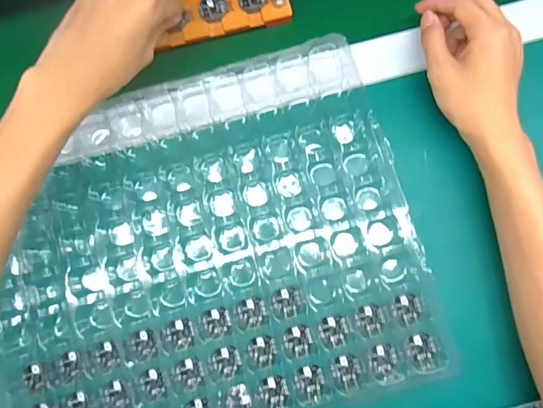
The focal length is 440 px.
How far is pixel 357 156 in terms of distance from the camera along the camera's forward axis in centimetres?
40.1

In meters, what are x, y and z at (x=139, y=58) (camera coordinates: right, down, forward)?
(-0.108, -0.119, 0.349)

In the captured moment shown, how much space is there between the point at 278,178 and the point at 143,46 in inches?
6.35

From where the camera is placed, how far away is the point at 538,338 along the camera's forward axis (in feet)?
1.151

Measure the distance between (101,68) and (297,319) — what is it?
0.251m

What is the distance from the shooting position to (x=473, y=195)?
0.389 m

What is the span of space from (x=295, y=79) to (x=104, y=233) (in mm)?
219

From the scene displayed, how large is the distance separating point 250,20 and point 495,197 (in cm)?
27.3

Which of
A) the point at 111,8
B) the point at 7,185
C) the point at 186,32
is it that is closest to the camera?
the point at 7,185

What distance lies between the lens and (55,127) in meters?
0.308

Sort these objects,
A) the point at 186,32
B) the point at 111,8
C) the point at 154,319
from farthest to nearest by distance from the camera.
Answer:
the point at 186,32 → the point at 154,319 → the point at 111,8

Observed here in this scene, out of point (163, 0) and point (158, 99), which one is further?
point (158, 99)

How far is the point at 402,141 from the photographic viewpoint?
412mm

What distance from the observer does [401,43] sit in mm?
424

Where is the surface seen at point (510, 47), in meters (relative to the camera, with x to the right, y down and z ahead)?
(0.190, -0.126, 0.351)

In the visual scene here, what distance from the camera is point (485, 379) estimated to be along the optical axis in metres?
0.370

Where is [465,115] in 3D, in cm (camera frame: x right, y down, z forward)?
(15.8, -7.4, 36.3)

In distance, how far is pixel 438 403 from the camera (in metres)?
0.371

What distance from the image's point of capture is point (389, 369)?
0.377 m

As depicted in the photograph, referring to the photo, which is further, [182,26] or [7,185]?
[182,26]

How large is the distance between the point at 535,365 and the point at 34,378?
0.399m

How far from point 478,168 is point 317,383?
0.225 m

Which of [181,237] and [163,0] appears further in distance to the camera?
[181,237]
